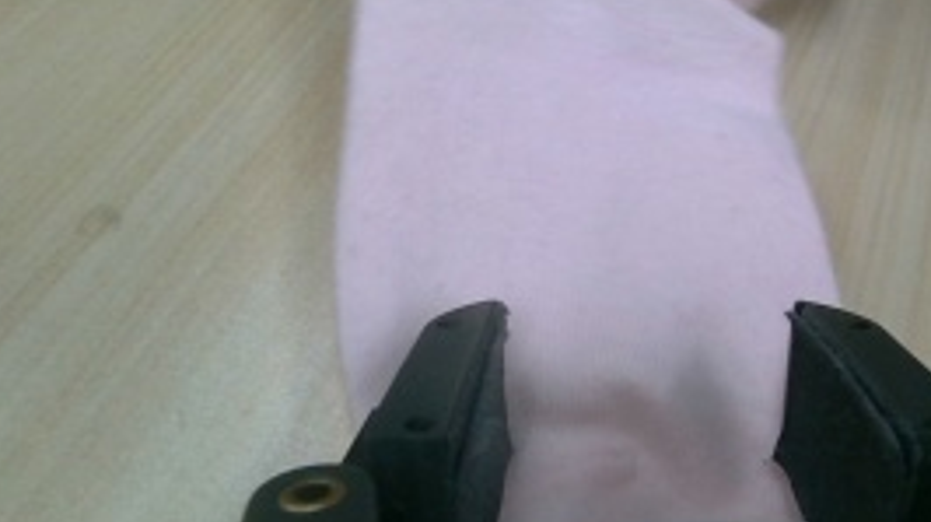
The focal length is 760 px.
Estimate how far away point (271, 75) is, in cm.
13.6
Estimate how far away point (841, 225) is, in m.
0.14
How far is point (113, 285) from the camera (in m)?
0.11
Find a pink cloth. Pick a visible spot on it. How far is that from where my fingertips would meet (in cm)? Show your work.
Where the fingertips would meet: pixel (640, 365), depth ≈ 11.4 cm
Pink cloth: pixel (575, 183), depth ≈ 12.1 cm
Ahead = object depth - fingertip depth = 12.1 - 11.4 = 0.7 cm
Right of the fingertips ≈ -1.0 cm
Down from the fingertips ≈ -2.8 cm
Distance = √(ahead² + right² + down²) = √(0.7² + (-1.0)² + (-2.8)²) = 3.1 cm
